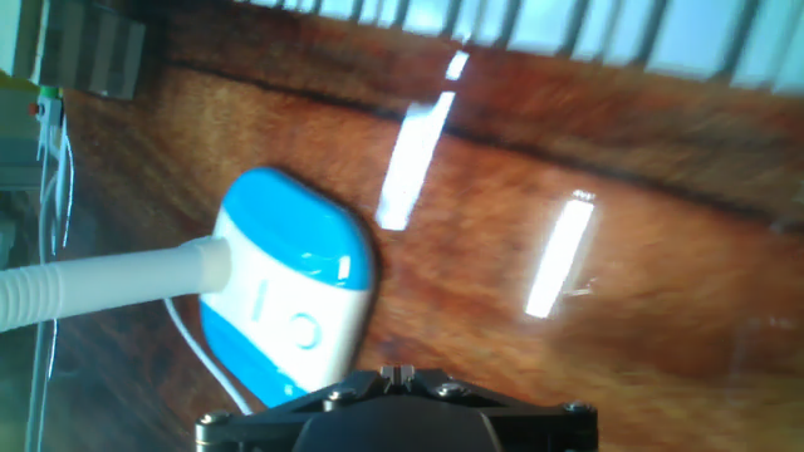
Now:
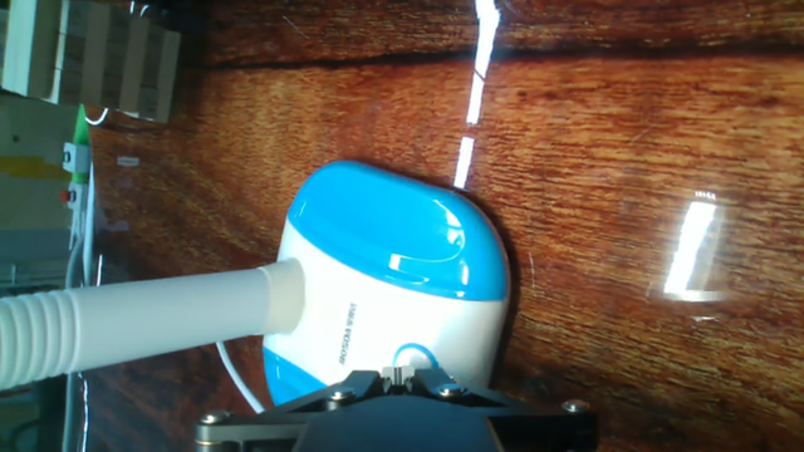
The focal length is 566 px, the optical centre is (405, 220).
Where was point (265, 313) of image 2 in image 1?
[200, 279]
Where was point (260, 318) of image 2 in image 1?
[196, 283]
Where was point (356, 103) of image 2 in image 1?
[281, 122]
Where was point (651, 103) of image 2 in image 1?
[469, 172]
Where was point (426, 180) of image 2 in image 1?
[325, 194]
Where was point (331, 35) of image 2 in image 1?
[265, 63]
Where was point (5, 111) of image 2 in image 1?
out of view
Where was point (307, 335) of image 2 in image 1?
[232, 297]
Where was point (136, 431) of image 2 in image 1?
[99, 347]
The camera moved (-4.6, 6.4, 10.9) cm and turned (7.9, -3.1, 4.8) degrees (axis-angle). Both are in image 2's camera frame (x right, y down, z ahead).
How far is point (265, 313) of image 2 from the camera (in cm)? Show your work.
Match in image 1: (200, 279)
Lens distortion: small
With the camera's turn undone = (200, 279) rotated by (-7.9, 3.1, -4.8) degrees = (238, 374)
Shift in y = 374 − 313 = 61 px
Pixels from centre = 374 − 220 = 154 px
Depth = (focal length × move down − pixels from centre × move ahead) / shift = (566 × 6.4 − 154 × 10.9) / 61 = (3622.4 − 1678.6) / 61 = 1943.8 / 61 = 31.9 cm
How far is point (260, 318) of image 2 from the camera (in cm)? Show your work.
Match in image 1: (196, 283)
Lens distortion: small
With the camera's turn undone = (196, 283) rotated by (-7.9, 3.1, -4.8) degrees = (234, 378)
Shift in y = 378 − 318 = 60 px
Pixels from centre = 378 − 220 = 158 px
Depth = (focal length × move down − pixels from centre × move ahead) / shift = (566 × 6.4 − 158 × 10.9) / 60 = (3622.4 − 1722.2) / 60 = 1900.2 / 60 = 31.7 cm
